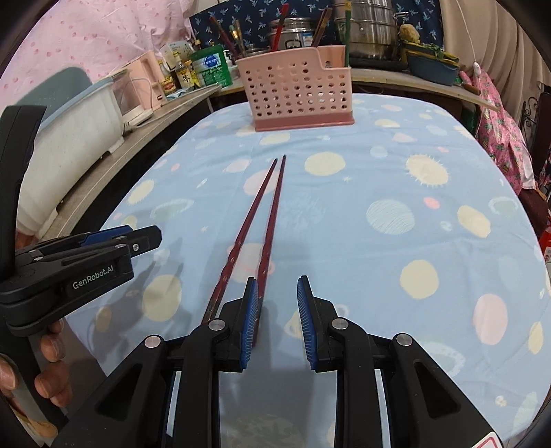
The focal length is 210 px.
Would you say the surface at (301,248) sits under 12 centimetres away from the camera?
[a] Yes
[b] No

b

Can you tell me which is farther away, the holder located at (295,92) or the chopsticks located at (269,239)?
[a] the chopsticks
[b] the holder

b

Of the surface at (370,265) and the surface at (124,294), which lies nearer to the camera?
[a] the surface at (370,265)
[b] the surface at (124,294)

a

the surface at (216,70) vs the surface at (285,82), which is further away
[a] the surface at (285,82)
[b] the surface at (216,70)

b

Estimate how far from the lens the surface at (248,376) is.
[a] 27.7 centimetres
[b] 18.6 centimetres
[c] 12.5 centimetres
[d] 8.4 centimetres

c

Less than 49 centimetres between the lens and the surface at (310,88)?
[a] No
[b] Yes

b

Please estimate how far the holder located at (295,92) lies from the chopsticks located at (269,239).
[a] 57.2 centimetres
[b] 26.1 centimetres
[c] 17.6 centimetres
[d] 38.7 centimetres

b

Estimate the true distance between the surface at (285,82) and the surface at (301,248).
[a] 59.2 centimetres
[b] 28.0 centimetres
[c] 19.3 centimetres
[d] 40.7 centimetres

b

